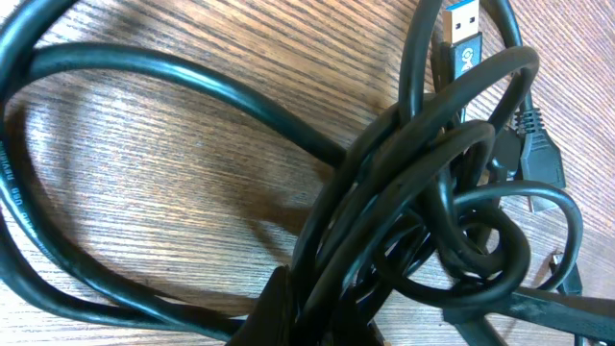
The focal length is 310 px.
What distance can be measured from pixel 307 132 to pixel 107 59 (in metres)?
0.055

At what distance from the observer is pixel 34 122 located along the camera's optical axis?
0.080 meters

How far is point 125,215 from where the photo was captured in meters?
0.096

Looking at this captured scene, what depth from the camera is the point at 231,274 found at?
118 millimetres

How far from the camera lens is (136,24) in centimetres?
8.3

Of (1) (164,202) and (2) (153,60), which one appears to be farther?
(1) (164,202)

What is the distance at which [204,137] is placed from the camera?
0.099 m

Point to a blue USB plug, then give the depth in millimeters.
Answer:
(463,28), 109 millimeters

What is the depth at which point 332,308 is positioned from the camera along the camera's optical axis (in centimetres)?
7.1

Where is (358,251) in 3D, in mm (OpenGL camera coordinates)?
(12, -18, -74)

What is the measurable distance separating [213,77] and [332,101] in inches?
1.80

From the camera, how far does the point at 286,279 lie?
0.279ft

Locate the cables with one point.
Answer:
[404,183]

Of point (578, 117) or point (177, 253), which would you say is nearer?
point (177, 253)

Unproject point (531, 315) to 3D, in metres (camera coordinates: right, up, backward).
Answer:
(0.072, -0.046, -0.099)

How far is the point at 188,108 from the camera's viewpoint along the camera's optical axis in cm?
9.5

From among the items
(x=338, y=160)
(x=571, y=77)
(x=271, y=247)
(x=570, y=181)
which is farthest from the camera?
(x=570, y=181)

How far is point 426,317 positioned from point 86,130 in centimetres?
18.7

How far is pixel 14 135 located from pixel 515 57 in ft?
0.444
